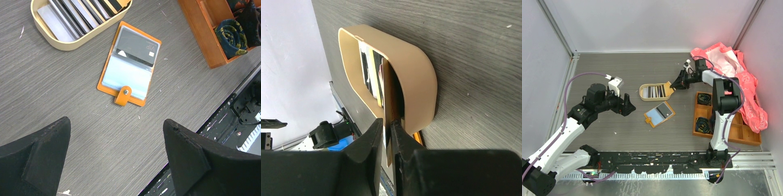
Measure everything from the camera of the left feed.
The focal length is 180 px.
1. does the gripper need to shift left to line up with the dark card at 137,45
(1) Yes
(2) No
2
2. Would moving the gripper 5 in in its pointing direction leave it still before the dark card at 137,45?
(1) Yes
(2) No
1
